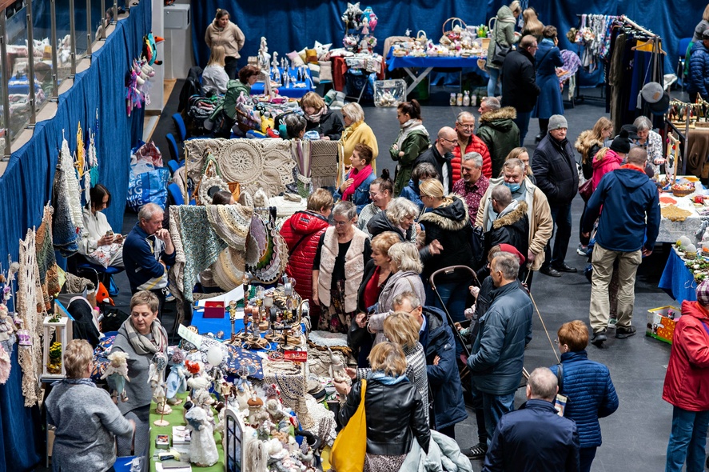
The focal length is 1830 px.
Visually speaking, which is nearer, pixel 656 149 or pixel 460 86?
pixel 656 149

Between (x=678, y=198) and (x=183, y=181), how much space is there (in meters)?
4.76

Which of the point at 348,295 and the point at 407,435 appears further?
the point at 348,295

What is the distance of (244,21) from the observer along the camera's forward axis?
3287 cm

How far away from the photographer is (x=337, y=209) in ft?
41.0

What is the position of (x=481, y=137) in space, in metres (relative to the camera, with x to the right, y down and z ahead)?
(1.24, -0.97, 17.89)

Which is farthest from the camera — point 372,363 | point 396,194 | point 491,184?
point 396,194

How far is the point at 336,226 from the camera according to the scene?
41.8 ft

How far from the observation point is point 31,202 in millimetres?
11501

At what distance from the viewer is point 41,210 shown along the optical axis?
39.9 feet

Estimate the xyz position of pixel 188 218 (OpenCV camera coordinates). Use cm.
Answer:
(-128, -13, 1406)

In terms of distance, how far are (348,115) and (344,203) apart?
4920mm

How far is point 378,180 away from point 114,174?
4711 millimetres

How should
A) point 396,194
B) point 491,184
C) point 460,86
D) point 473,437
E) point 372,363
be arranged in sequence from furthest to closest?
point 460,86 > point 396,194 > point 491,184 > point 473,437 > point 372,363

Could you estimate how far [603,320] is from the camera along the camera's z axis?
15.1m

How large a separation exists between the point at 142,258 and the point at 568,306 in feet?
15.4

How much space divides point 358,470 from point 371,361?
573 mm

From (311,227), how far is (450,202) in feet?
3.35

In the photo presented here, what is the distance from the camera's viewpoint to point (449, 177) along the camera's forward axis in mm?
16146

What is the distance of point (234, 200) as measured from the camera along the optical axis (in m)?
15.7

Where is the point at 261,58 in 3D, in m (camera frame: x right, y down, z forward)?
(-1.29, -2.47, 25.38)

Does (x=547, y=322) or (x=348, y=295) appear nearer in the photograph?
(x=348, y=295)

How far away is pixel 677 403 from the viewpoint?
11.0m
